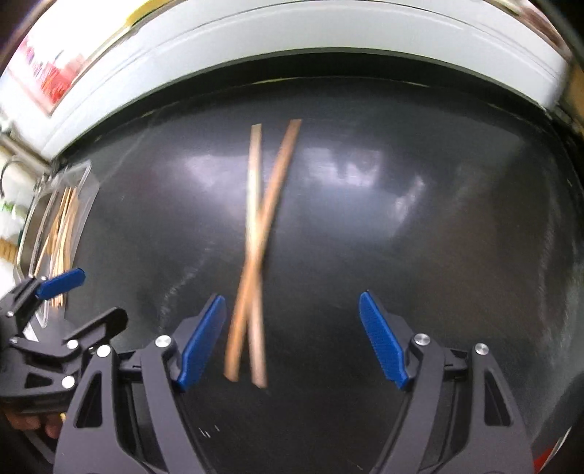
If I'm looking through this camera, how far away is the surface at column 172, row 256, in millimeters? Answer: 193mm, roughly.
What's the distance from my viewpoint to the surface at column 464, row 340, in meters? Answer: I'd estimate 0.12m.
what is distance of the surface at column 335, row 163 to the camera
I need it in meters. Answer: Close to 0.20m.
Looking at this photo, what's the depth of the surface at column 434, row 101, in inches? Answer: Its depth is about 8in.
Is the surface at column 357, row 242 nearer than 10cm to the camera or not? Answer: No
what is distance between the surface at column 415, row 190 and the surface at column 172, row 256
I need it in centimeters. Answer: They're about 23cm apart.
